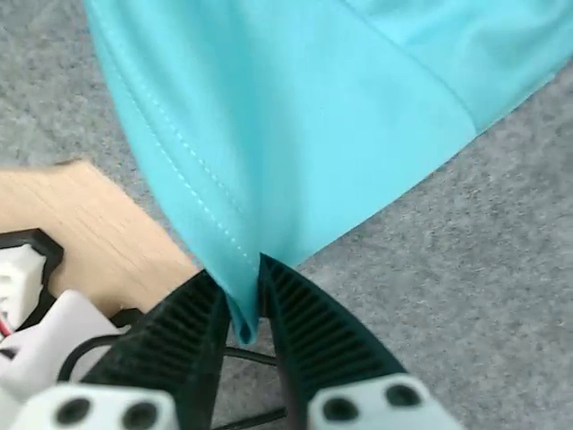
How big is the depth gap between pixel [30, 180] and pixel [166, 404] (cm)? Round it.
about 9 cm
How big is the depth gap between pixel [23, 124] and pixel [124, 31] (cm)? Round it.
about 3 cm
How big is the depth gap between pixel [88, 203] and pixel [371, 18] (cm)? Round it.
about 4 cm
